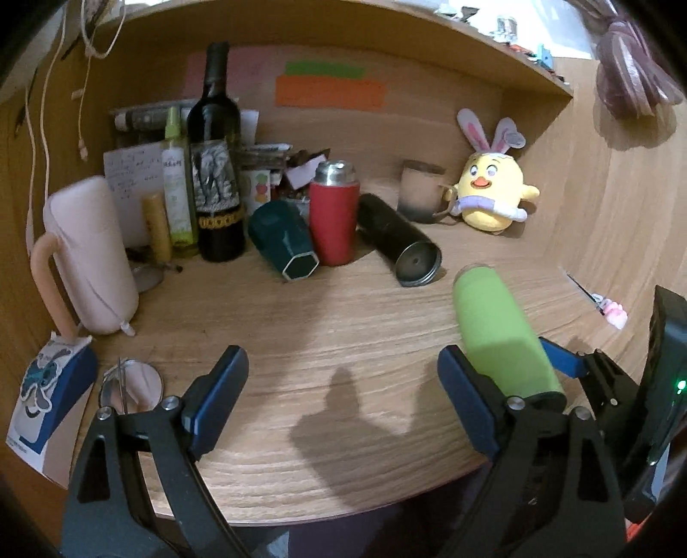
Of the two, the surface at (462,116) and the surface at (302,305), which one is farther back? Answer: surface at (462,116)
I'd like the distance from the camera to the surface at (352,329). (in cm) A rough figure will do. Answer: 25
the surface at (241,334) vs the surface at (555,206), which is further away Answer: surface at (555,206)
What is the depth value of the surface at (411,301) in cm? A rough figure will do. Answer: 29
